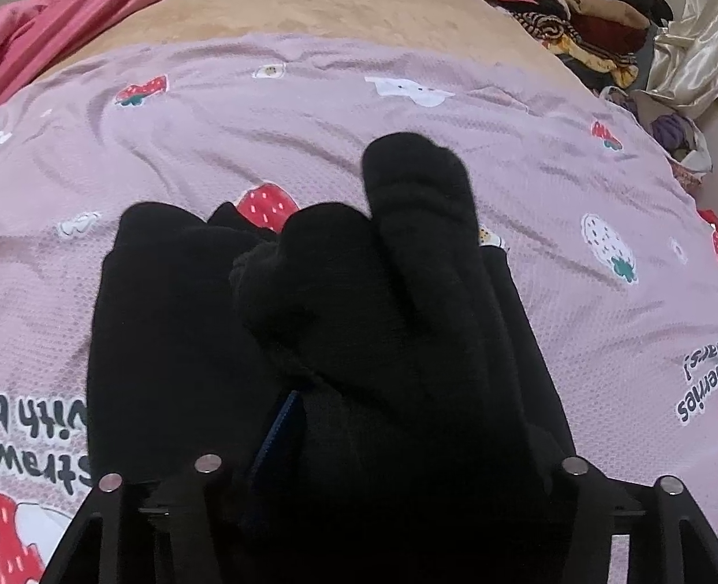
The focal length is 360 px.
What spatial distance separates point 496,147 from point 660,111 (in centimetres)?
139.1

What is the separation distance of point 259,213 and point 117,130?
197 mm

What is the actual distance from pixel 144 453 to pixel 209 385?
3.7 cm

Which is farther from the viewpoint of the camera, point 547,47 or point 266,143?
point 547,47

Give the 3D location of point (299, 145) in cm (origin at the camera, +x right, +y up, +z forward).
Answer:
(-4.7, 11.1, 25.3)

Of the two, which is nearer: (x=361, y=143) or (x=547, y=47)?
(x=361, y=143)

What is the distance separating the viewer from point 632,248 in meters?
0.267

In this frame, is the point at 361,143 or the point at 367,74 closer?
the point at 361,143

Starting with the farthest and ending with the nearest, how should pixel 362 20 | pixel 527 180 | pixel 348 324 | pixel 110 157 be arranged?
pixel 362 20 > pixel 527 180 > pixel 110 157 > pixel 348 324

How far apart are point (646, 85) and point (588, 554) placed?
188.5 centimetres

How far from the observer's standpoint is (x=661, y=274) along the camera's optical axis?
257 millimetres

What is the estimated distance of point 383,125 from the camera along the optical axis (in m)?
0.284

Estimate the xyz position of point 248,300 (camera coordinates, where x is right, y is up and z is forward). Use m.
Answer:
(-0.030, -0.002, 0.094)

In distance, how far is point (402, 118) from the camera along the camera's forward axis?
0.970 ft

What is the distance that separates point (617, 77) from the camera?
1066 mm

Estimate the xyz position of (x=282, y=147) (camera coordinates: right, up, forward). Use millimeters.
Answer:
(-60, 109, 251)

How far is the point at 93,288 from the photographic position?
171 millimetres

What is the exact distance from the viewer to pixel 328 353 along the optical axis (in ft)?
0.293

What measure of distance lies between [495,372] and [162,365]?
119 millimetres

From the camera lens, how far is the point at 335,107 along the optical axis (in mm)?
290

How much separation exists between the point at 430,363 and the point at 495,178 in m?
0.241

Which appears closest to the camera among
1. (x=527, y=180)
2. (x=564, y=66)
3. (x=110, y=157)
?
(x=110, y=157)

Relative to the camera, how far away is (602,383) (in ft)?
0.613
